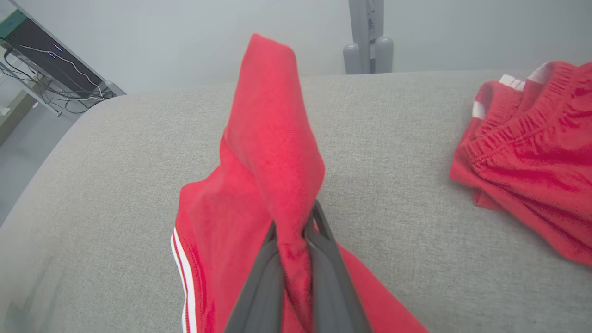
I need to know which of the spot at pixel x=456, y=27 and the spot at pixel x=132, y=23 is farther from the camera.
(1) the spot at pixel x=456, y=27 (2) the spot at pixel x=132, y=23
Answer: (2) the spot at pixel x=132, y=23
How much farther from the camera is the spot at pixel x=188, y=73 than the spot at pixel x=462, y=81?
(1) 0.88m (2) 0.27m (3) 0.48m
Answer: (3) 0.48m
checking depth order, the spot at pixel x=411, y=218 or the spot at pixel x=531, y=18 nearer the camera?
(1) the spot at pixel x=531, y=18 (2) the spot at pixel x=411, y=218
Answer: (2) the spot at pixel x=411, y=218
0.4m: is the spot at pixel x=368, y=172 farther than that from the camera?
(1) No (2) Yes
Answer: (1) No
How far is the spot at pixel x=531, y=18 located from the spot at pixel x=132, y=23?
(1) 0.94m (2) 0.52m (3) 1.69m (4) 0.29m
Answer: (1) 0.94m
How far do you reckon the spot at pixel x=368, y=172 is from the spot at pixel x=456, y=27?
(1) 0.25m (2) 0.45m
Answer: (2) 0.45m
